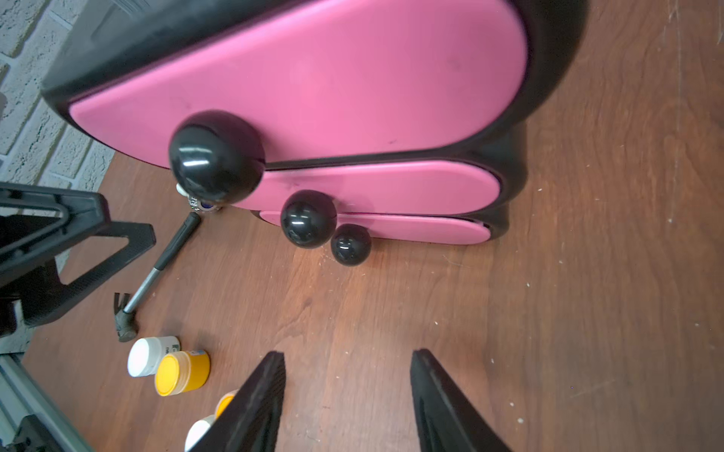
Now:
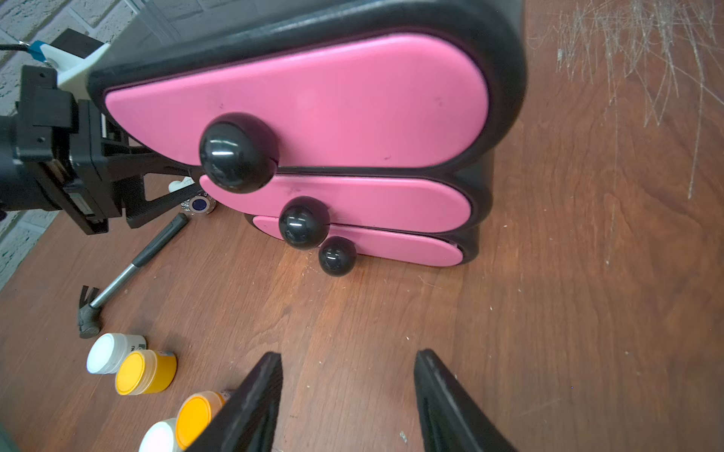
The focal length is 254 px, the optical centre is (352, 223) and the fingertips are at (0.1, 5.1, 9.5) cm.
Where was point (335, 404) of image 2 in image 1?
[366, 394]
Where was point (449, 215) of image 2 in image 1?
[473, 195]
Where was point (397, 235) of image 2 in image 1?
[414, 219]
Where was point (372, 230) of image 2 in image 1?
[386, 216]
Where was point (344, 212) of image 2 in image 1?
[351, 201]
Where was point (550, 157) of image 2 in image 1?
[592, 100]
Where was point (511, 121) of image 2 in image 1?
[557, 77]
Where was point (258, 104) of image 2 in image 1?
[230, 96]
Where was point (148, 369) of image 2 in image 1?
[183, 370]
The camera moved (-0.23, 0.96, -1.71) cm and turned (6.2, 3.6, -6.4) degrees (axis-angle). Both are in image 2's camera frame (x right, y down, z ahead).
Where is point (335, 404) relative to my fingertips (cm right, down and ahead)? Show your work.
Match in image 1: (366, 394)
Lens distortion: small
Without the rotation = (366, 394) rotated by (-6.2, -3.6, 6.4) degrees = (328, 437)
Parallax in y = 437 - 404 = 33 px
Pixels from centre = 437 - 223 = 214 px
Depth = (focal length × move down - pixels from centre × move ahead) / parallax = (254 × 0.96 - 214 × (-1.71)) / 33 = (243.84 - (-365.94)) / 33 = 609.78 / 33 = 18.5 cm
Right of the camera ≈ -1.3 cm
Down from the camera ≈ 12.4 cm
From the fingertips = (right, down, depth) - fingertips = (-1.3, 12.4, 18.5) - (0.1, 5.1, 9.5) = (-1.4, 7.3, 9.0) cm
Would closing now pinch that exact spot? no
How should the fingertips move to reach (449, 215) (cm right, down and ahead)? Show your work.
Match in image 1: (473, 195)
Lens distortion: small
Without the rotation = (473, 195) rotated by (-6.2, -3.6, 6.4) degrees = (454, 235)
Parallax in y = 235 - 215 = 20 px
Pixels from centre = 235 - 223 = 12 px
Depth = (focal length × move down - pixels from centre × move ahead) / parallax = (254 × 0.96 - 12 × (-1.71)) / 20 = (243.84 - (-20.52)) / 20 = 264.36 / 20 = 13.2 cm
Right of the camera = (x - centre x) × depth / focal length = (449 - 352) × 13.2 / 254 = 5.0 cm
Down from the camera = (y - centre y) × depth / focal length = (215 - 223) × 13.2 / 254 = -0.4 cm
From the fingertips = (right, down, depth) - fingertips = (5.0, -0.4, 13.2) - (0.1, 5.1, 9.5) = (4.9, -5.5, 3.7) cm
Would closing now pinch that exact spot? no
